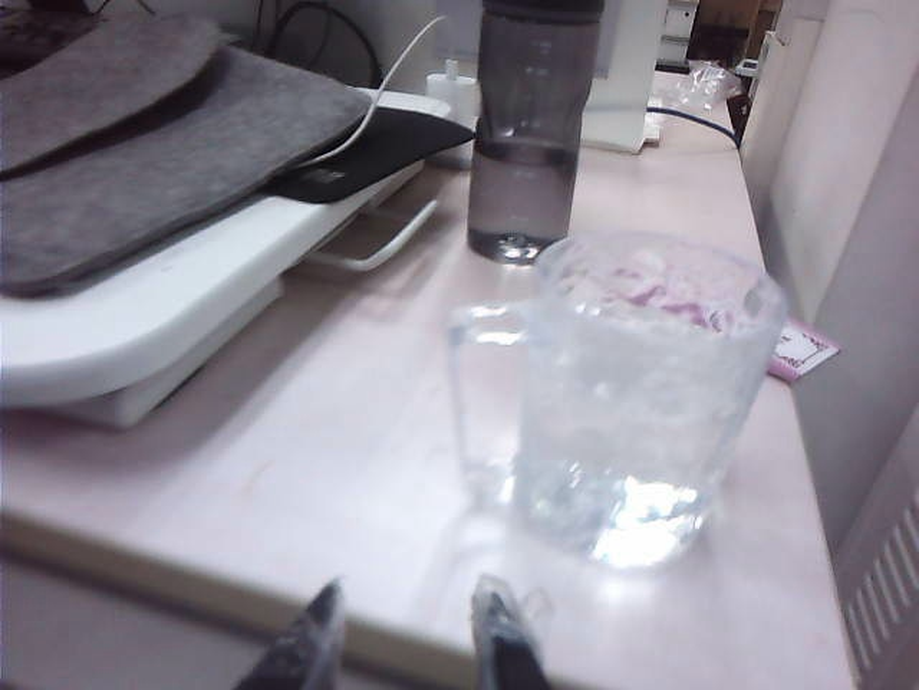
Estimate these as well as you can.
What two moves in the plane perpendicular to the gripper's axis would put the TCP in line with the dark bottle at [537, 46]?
4.3 cm to the right, 4.9 cm up
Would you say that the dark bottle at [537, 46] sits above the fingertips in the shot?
yes
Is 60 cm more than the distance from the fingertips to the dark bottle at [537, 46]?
yes
